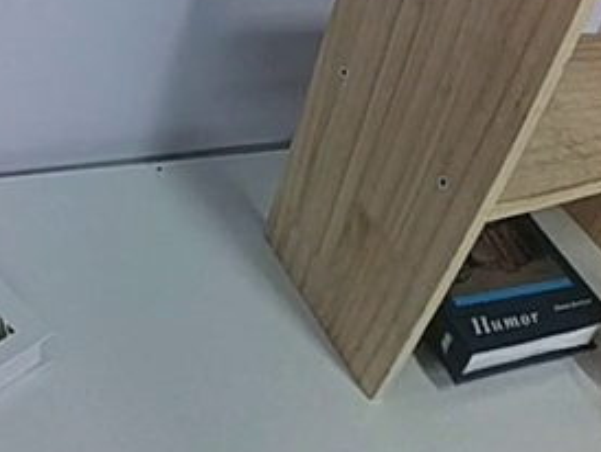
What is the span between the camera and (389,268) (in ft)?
1.798

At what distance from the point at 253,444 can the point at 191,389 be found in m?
0.065

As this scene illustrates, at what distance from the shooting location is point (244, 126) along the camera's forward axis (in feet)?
2.668

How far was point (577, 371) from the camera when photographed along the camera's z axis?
2.224 feet

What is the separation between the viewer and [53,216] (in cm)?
65.4

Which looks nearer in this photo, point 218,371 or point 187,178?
point 218,371

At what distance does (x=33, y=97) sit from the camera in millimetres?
658

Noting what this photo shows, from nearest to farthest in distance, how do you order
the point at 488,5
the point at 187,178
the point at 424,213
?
the point at 488,5 < the point at 424,213 < the point at 187,178

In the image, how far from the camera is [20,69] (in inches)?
24.77

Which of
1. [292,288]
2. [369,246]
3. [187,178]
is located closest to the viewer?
[369,246]

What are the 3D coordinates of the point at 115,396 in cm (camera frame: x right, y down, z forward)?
(-13.7, 12.9, 54.0)

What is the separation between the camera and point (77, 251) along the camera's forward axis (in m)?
0.634

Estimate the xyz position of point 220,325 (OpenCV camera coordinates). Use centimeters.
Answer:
(-6.6, 8.3, 61.7)

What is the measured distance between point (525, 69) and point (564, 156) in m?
0.155

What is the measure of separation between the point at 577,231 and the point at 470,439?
356 millimetres

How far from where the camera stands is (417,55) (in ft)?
1.576

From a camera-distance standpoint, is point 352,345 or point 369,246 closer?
point 369,246

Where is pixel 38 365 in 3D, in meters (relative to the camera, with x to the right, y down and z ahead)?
(-0.197, 0.109, 0.537)

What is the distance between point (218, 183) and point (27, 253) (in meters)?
0.214

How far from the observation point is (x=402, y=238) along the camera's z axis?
1.736 feet

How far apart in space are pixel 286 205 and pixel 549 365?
29.3 cm

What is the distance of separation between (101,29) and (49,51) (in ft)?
0.171
